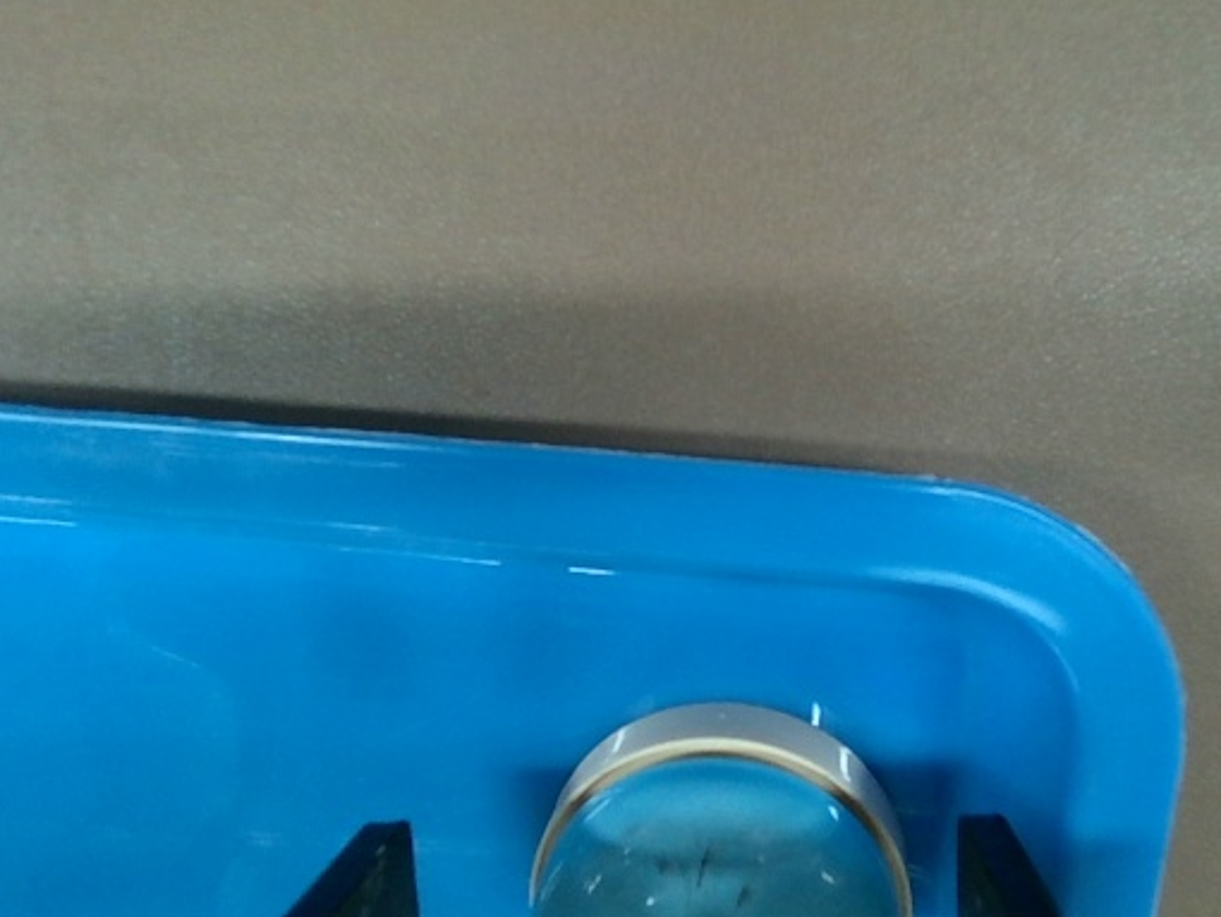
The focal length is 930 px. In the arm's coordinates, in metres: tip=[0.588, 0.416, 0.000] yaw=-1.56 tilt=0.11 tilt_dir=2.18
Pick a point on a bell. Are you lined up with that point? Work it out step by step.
Bell: at (717, 889)
Where the gripper would land: (686, 834)
Gap right in the picture ≈ 0.009 m
Gap up in the picture ≈ 0.011 m (as if seen from straight overhead; perspective puts the point's pixel below the landing spot)
Picture right, in the arm's axes = (cos(yaw), sin(yaw)) = (cos(-1.56), sin(-1.56)) = (0.011, -1.000)
Picture up, in the arm's axes = (-sin(yaw), cos(yaw)) = (1.000, 0.011)
Move = gap right × picture right + gap up × picture up = 0.009 × (0.011, -1.000) + 0.011 × (1.000, 0.011) = (0.011, -0.009) m
Target = tip + move = (0.588, 0.416) + (0.011, -0.009) = (0.599, 0.407) m
Length of the move = √(0.011² + (-0.009)²) = 0.014 m
Lined up (within 0.02 m)? 0.014 < 0.02, so yes
